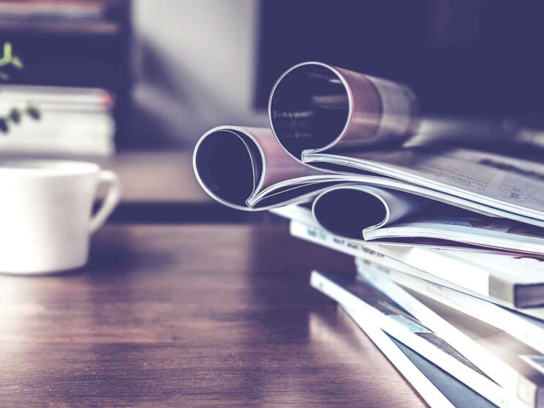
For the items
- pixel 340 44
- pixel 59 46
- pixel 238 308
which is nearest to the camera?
pixel 238 308

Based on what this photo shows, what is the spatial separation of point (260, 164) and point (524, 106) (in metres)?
1.26

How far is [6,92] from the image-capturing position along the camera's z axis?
5.02 feet

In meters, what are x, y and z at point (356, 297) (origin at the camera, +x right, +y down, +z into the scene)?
(0.06, 0.06, 0.45)

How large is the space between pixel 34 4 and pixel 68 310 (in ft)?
4.32

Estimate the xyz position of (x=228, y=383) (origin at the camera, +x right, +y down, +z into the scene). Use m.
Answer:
(-0.02, 0.10, 0.35)

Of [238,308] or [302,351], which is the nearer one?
[302,351]

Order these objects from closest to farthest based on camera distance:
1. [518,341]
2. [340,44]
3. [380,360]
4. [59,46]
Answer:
1. [518,341]
2. [380,360]
3. [340,44]
4. [59,46]

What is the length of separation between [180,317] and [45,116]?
122cm

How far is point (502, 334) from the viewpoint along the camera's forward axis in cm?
32

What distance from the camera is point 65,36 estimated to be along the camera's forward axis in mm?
1702

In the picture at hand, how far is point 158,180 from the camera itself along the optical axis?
1218 millimetres

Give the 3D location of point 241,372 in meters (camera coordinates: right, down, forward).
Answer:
(-0.02, 0.09, 0.37)

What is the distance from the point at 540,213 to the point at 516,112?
127cm

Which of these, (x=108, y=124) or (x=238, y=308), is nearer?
(x=238, y=308)

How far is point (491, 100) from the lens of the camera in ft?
5.07

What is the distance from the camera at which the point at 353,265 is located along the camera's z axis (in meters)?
0.64

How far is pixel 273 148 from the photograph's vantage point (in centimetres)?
41

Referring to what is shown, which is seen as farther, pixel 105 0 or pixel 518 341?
pixel 105 0

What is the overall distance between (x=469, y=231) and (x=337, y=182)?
8cm

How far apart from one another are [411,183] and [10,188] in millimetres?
342

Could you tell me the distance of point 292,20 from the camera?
5.11 feet

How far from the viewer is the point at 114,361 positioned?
0.38 m
